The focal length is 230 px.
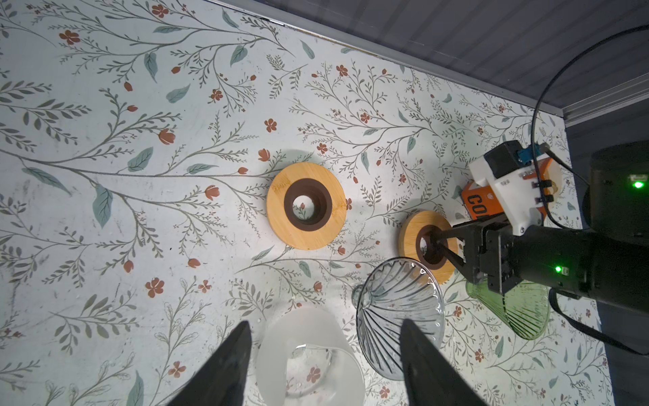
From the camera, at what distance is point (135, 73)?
0.826 ft

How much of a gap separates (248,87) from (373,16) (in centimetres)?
23.7

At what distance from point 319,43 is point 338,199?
0.228 m

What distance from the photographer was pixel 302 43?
1.092 ft

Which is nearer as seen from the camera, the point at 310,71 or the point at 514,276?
the point at 514,276

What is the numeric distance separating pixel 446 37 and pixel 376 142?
0.234 m

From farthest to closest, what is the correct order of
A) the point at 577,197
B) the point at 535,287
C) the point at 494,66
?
1. the point at 577,197
2. the point at 494,66
3. the point at 535,287

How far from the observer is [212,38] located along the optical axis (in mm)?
287

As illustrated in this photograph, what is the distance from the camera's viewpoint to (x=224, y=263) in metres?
0.256

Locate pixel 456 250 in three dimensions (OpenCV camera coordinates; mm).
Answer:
(200, 66, 346)

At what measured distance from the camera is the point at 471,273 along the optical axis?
0.270m

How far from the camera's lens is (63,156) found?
0.220 meters

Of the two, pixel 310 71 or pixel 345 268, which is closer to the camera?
pixel 345 268

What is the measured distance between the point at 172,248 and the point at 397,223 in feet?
0.956

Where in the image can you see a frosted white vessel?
(308,351)

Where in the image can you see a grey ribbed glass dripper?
(400, 316)

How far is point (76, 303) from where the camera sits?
20.8 cm

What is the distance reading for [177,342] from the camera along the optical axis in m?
0.230

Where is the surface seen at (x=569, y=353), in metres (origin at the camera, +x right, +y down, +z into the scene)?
(0.476, 0.272, 0.441)
